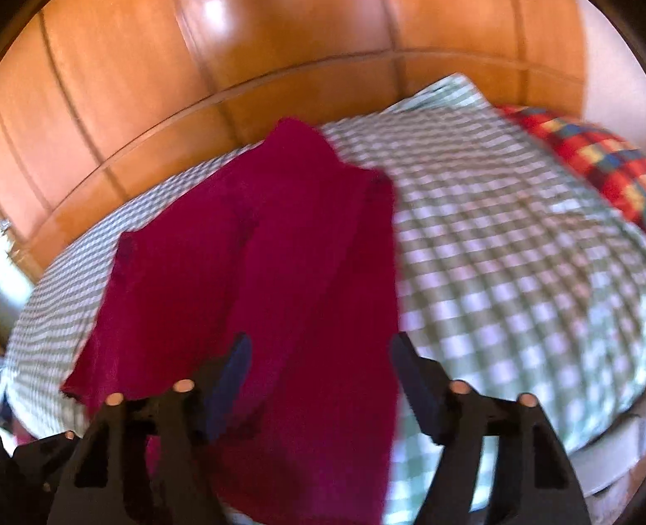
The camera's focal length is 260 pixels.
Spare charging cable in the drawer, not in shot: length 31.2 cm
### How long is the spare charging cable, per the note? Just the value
31.2 cm

### Estimate how far from the lens the checked cover at column 506, row 244 is.
Maybe 0.200 metres.

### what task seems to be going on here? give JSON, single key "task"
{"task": "handling or folding a cloth"}

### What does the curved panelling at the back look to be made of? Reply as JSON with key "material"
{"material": "wood"}

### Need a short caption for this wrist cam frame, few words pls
Gripper over dark red cloth on checked bedding

